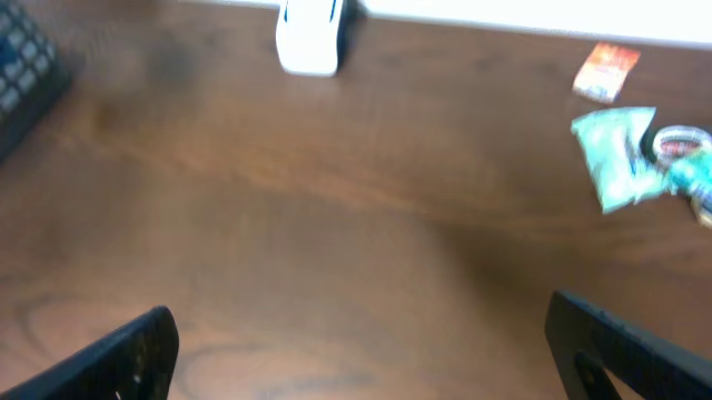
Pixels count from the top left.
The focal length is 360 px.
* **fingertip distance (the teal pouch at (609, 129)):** 17.6 in.
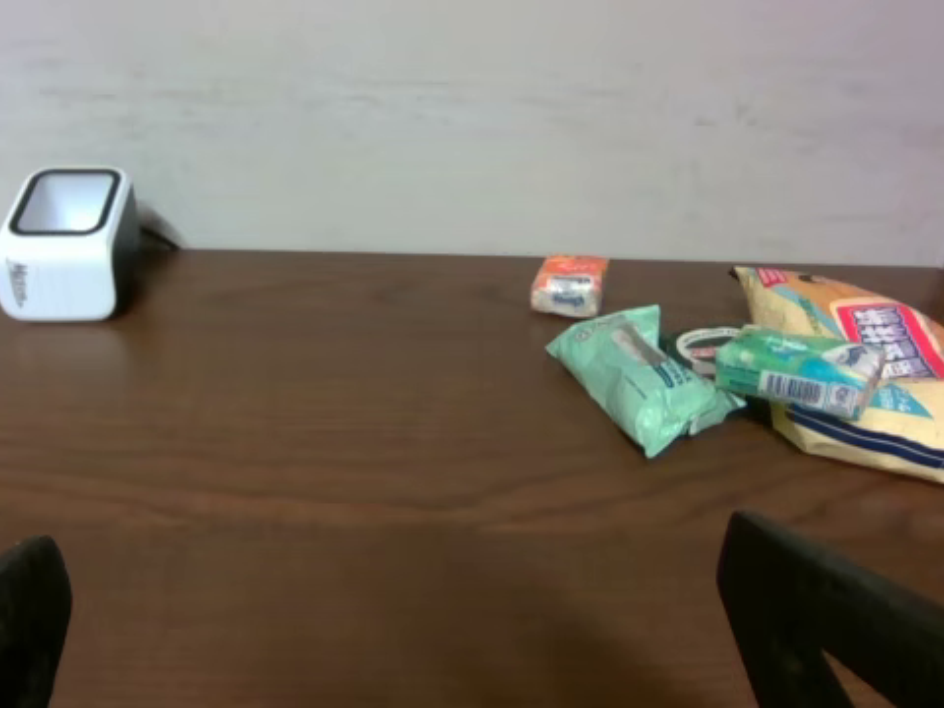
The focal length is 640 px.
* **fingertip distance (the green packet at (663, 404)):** 12.4 in.
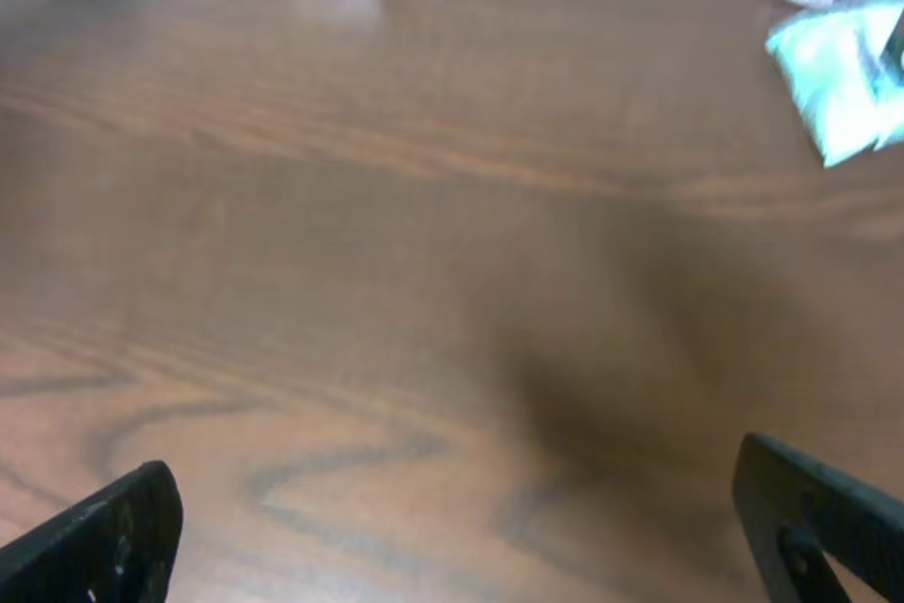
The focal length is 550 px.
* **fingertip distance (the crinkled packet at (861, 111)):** 15.7 in.
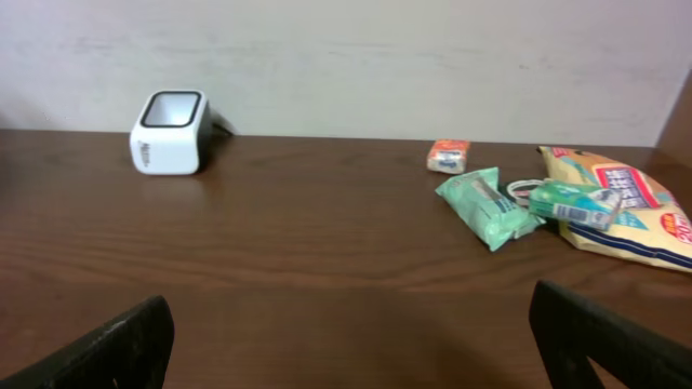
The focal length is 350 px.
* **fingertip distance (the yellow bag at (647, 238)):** 15.5 in.
